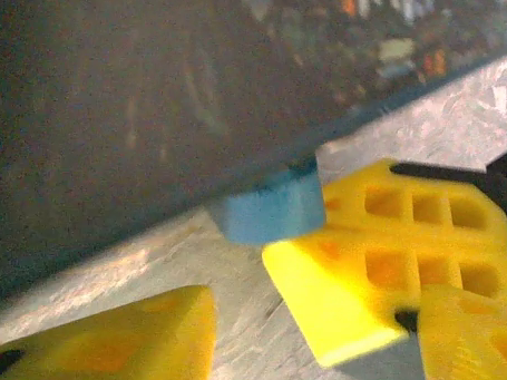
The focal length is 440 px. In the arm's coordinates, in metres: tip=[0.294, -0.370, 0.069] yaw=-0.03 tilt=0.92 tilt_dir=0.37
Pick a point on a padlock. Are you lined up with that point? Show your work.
Padlock: pixel (272, 208)
Going straight down, the gripper lands at: (178, 253)
Error right in the picture ≈ -0.004 m
Error up in the picture ≈ 0.021 m
Picture right, in the arm's axes = (cos(yaw), sin(yaw)) = (cos(-0.03), sin(-0.03)) = (1.000, -0.030)
Picture up, in the arm's axes = (-sin(yaw), cos(yaw)) = (0.030, 1.000)
Move = error right × picture right + error up × picture up = -0.004 × (1.000, -0.030) + 0.021 × (0.030, 1.000) = (-0.003, 0.021) m
Target = tip + move = (0.294, -0.370) + (-0.003, 0.021) = (0.291, -0.349) m
Length of the move = √((-0.003)² + 0.021²) = 0.021 m
Lined up (within 0.02 m)? 0.021 ≥ 0.02, so no
